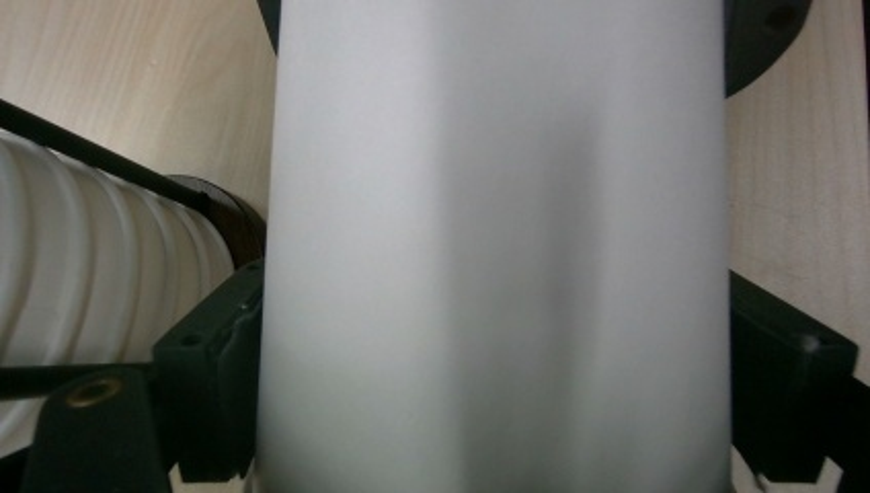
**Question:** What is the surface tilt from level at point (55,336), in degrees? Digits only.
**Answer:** 78

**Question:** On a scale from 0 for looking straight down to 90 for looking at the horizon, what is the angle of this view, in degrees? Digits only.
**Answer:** 17

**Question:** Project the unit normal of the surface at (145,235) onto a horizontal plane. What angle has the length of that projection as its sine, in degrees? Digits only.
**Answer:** 89

